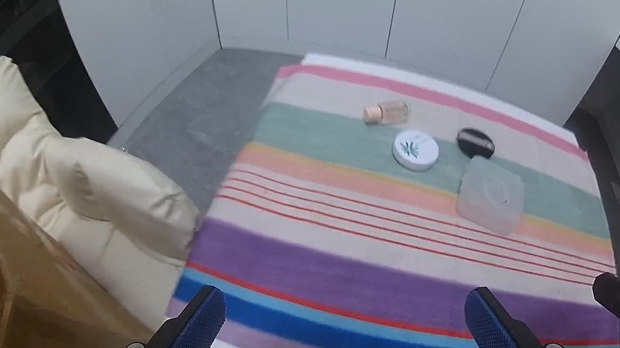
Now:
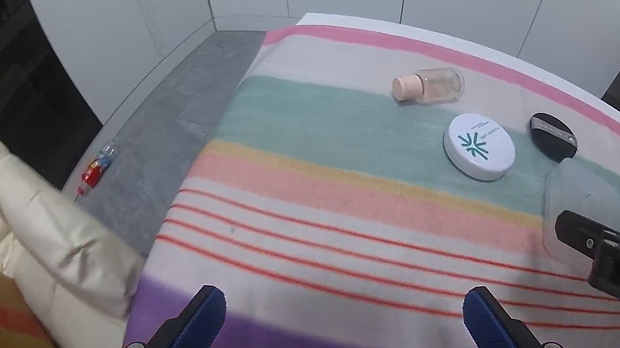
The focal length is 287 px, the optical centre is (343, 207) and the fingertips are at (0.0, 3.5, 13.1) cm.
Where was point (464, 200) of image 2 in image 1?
[402, 181]
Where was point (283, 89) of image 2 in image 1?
[294, 113]
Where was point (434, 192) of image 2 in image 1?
[384, 176]
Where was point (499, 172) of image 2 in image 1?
[424, 165]
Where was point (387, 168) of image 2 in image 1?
[357, 162]
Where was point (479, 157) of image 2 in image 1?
[412, 156]
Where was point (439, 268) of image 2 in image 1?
[386, 217]
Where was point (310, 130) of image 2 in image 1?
[311, 139]
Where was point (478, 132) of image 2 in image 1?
[413, 142]
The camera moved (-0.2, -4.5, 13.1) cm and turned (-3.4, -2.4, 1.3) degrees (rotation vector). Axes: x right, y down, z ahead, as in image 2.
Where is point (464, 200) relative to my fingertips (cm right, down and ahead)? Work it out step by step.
Same point in image 1: (402, 181)
Lens distortion: too large to triangulate
Depth ≈ 17.9 cm
Right of the camera ≈ 8.1 cm
Down from the camera ≈ -0.5 cm
From the fingertips = (right, down, depth) - fingertips = (8.1, -0.5, 17.9) - (0.0, 3.5, 13.1) = (8.1, -4.0, 4.8) cm
Between the fingers? no
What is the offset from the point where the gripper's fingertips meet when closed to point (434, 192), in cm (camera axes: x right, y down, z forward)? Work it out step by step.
Same point in image 1: (384, 176)
Lens distortion: too large to triangulate
Depth ≈ 18.1 cm
Right of the camera ≈ 5.9 cm
Down from the camera ≈ -1.0 cm
From the fingertips = (right, down, depth) - fingertips = (5.9, -1.0, 18.1) - (0.0, 3.5, 13.1) = (5.9, -4.5, 5.0) cm
Between the fingers? no
